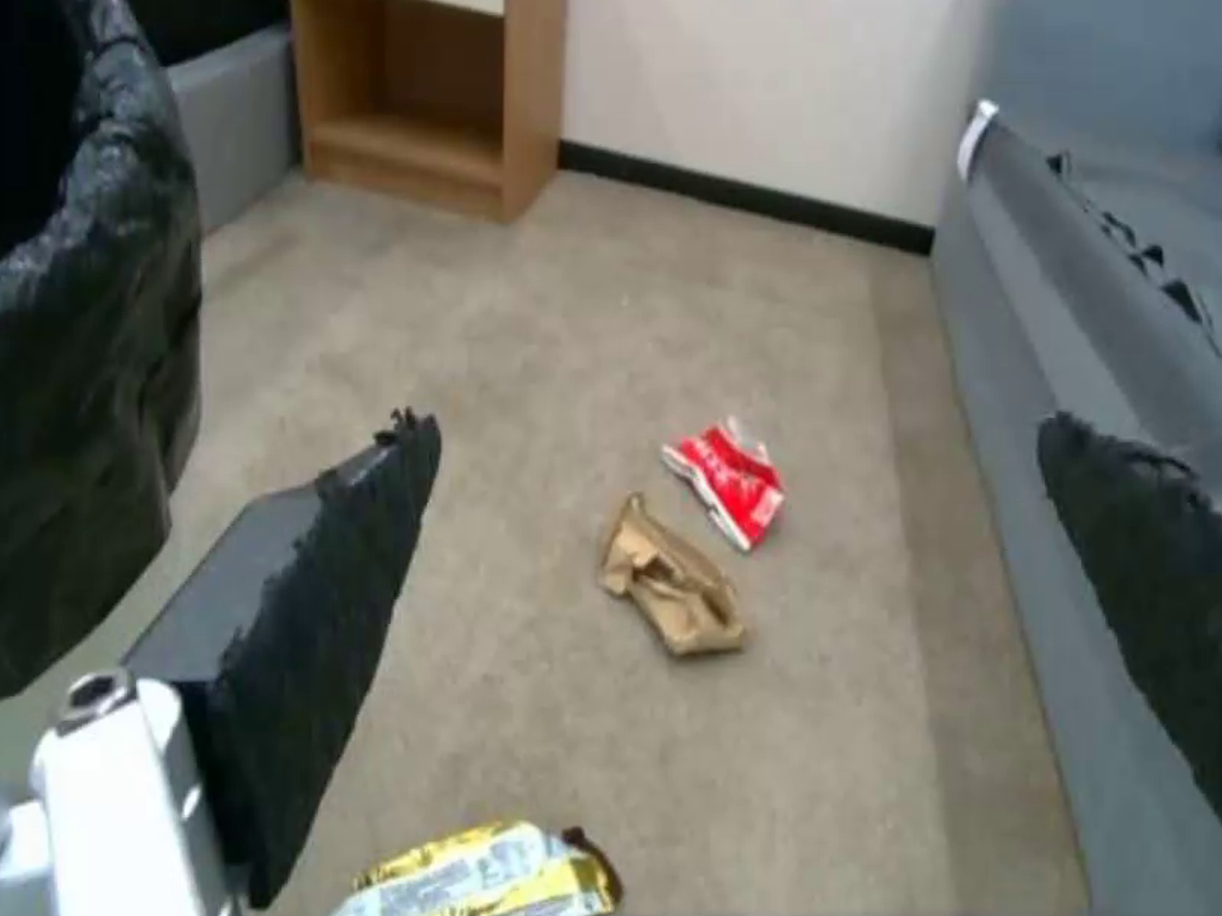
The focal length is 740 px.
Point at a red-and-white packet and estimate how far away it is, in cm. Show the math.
Pixel: (726, 479)
Edges: (697, 435), (771, 525)
Size in pixels = sqrt((771 - 697)**2 + (525 - 435)**2) = 117 px
Actual size ~ 14.5 cm
Distance = focal length * actual size / size in pixels = 740 * 14.5 / 117 = 91.7 cm
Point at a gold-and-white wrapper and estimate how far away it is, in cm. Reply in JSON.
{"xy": [462, 881], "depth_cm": 50.6}
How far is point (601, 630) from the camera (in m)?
0.712
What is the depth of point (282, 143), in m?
1.326
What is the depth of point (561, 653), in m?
0.683
